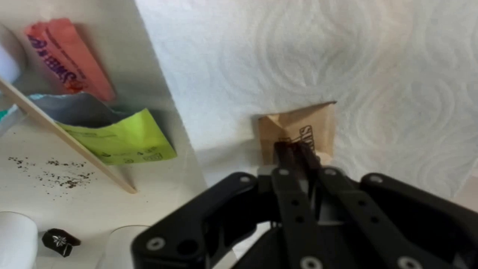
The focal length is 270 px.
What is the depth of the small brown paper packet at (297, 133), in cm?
16.2
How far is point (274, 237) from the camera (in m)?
0.087
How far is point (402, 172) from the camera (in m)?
0.185
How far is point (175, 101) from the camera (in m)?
0.138
